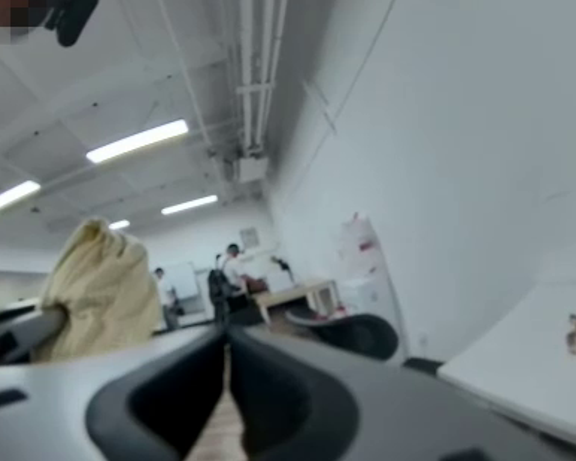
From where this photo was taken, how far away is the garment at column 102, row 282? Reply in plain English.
Its depth is about 0.18 m.
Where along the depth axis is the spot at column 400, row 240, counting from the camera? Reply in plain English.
It's 1.56 m away.
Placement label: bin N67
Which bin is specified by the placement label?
Bin N67
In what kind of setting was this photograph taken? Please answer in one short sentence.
It was taken indoors, in a room with white walls.
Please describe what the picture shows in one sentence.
The picture shows a tilted, low view past a dark gripper, with a pale yellow fabric-like item on the left, people near a table in the background, and a large plain wall on the right.
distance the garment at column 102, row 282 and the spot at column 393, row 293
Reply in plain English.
Roughly 1.92 m.
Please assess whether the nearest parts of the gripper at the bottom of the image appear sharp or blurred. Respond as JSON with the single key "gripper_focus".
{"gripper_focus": "blurred"}
